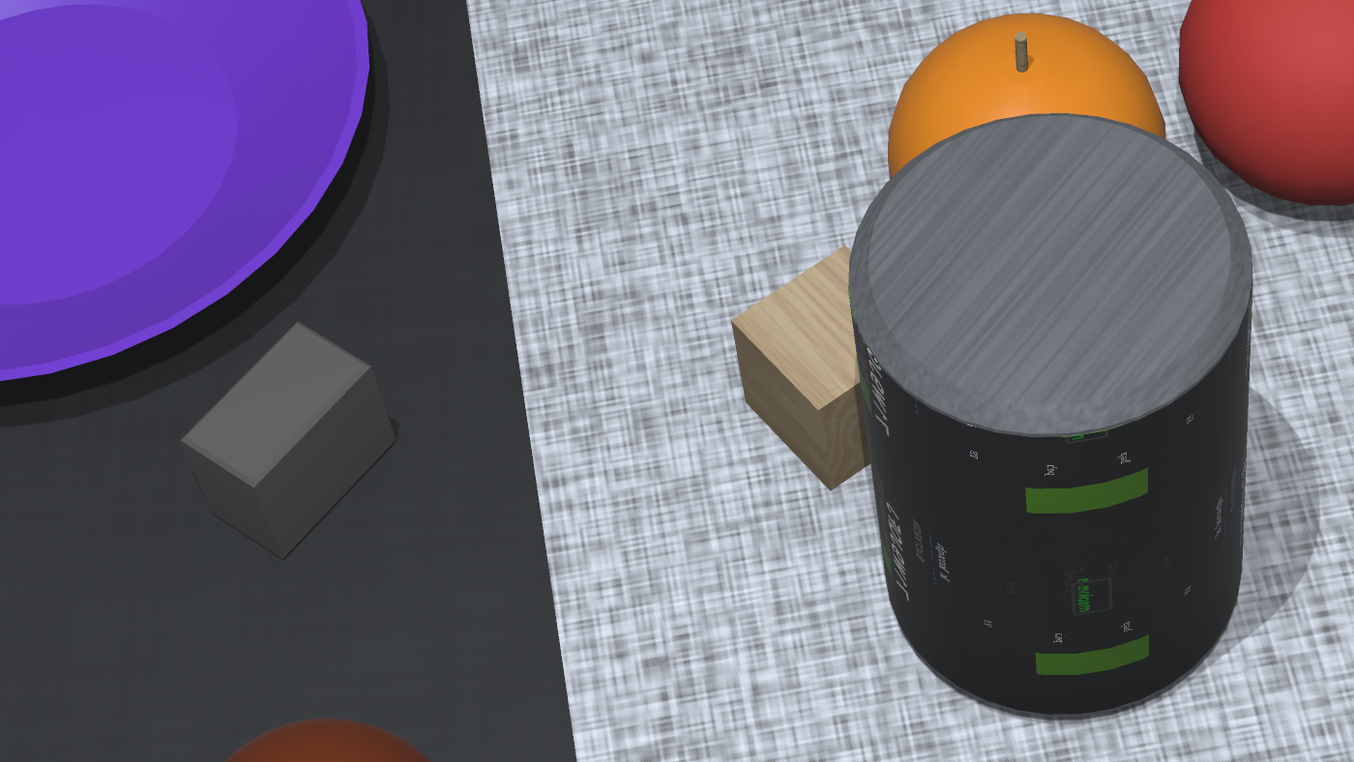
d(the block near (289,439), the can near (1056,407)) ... 0.189 m.
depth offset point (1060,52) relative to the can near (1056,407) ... 0.118 m.
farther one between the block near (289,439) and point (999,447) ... The block near (289,439).
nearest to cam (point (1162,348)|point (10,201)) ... Point (1162,348).
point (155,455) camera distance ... 0.735 m.
